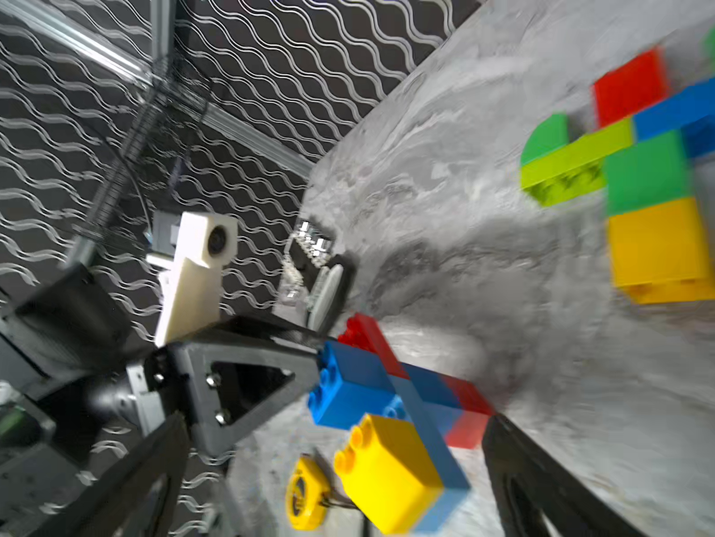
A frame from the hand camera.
Prompt: Compute the depth of the yellow brick at [386, 479] in camera coordinates.
A) 5.0 in B) 11.0 in C) 53.0 in D) 24.1 in
Response: A

Prompt: Compute the depth of the surface at [107, 172] in camera coordinates.
A) 46.7 in B) 22.9 in
Response: B

Prompt: Compute the depth of the surface at [138, 293] in camera coordinates.
A) 23.6 in B) 11.0 in
Response: A

Prompt: Compute the depth of the surface at [2, 26] in camera coordinates.
A) 6.5 in B) 20.6 in C) 36.7 in D) 11.6 in
Response: B

Prompt: Compute the depth of the surface at [123, 506] in camera coordinates.
A) 2.6 in B) 4.6 in
Response: A

